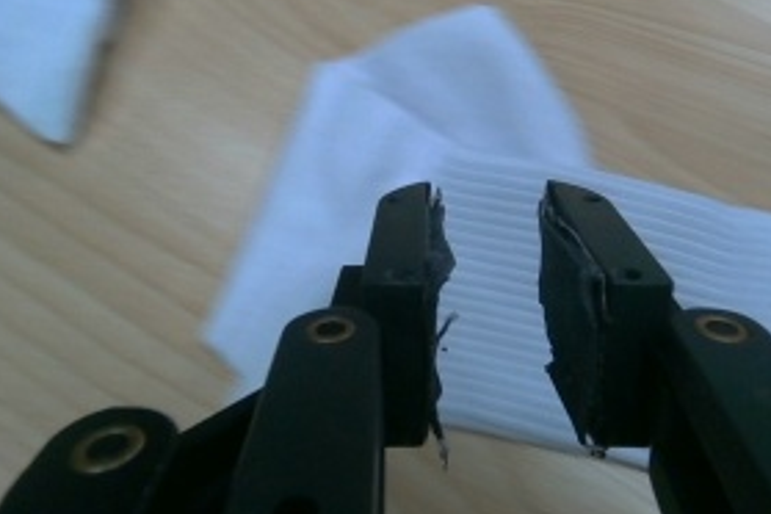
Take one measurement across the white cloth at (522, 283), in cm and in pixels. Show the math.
Actual span ~ 10.5 cm
Endpoints: (495, 433), (558, 88)
Span in the image = sqrt((558 - 495)**2 + (433 - 88)**2) = 351 px
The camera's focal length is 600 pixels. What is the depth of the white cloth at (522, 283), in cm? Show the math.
Distance = focal length * actual span / span in the image = 600 * 10.5 / 351 = 17.9 cm
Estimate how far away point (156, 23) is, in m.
0.21
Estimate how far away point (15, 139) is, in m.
0.19
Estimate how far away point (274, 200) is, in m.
0.18
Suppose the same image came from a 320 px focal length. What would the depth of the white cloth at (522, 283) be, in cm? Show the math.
Distance = focal length * actual span / span in the image = 320 * 10.5 / 351 = 9.6 cm
